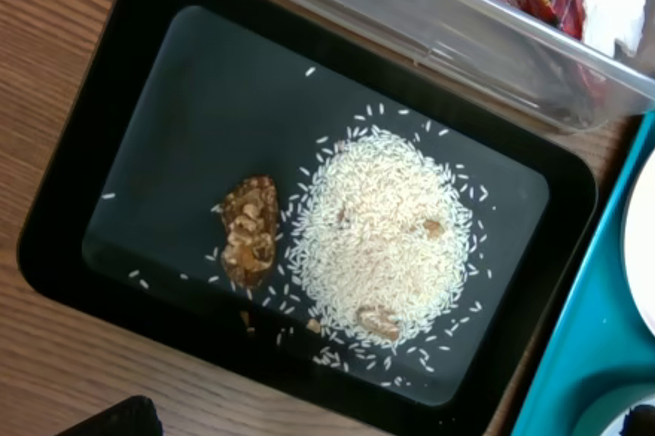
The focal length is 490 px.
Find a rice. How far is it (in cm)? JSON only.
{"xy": [383, 191], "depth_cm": 29.1}
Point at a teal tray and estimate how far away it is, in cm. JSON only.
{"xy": [605, 354], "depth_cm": 32.1}
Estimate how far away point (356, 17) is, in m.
0.276
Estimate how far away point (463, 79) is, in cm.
28.7
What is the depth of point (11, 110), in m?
0.271
